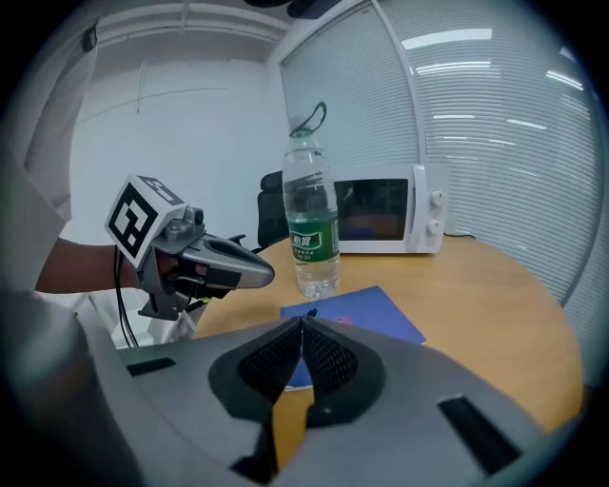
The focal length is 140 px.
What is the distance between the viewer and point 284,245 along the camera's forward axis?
573 millimetres

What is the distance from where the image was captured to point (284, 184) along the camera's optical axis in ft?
0.68

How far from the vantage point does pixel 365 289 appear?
28.3 centimetres

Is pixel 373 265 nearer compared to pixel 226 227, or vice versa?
pixel 373 265

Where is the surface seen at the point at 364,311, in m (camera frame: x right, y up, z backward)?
(0.108, -0.119, -0.233)

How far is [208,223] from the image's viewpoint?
3.728 ft

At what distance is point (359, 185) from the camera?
1.077 ft

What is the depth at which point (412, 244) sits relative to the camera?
34.1cm

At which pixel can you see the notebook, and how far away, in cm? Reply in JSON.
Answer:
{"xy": [366, 313], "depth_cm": 22.9}

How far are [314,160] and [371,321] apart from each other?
0.880ft

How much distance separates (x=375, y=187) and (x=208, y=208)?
1296 mm

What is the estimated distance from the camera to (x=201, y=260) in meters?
0.12

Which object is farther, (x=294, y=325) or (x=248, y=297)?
(x=248, y=297)

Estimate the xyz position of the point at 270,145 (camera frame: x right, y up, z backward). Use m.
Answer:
(-0.341, 1.013, -1.265)

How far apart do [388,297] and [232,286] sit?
0.895 ft

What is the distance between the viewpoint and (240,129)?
1.06 m

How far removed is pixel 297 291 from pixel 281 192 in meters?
1.06

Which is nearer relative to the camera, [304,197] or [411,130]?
[304,197]
